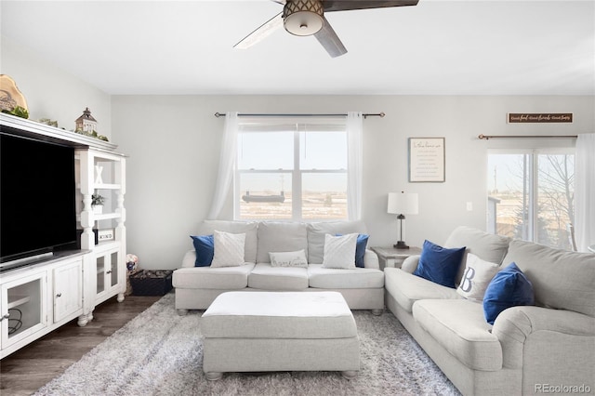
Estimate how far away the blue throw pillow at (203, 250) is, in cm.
338.6
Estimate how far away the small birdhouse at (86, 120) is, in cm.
317.2
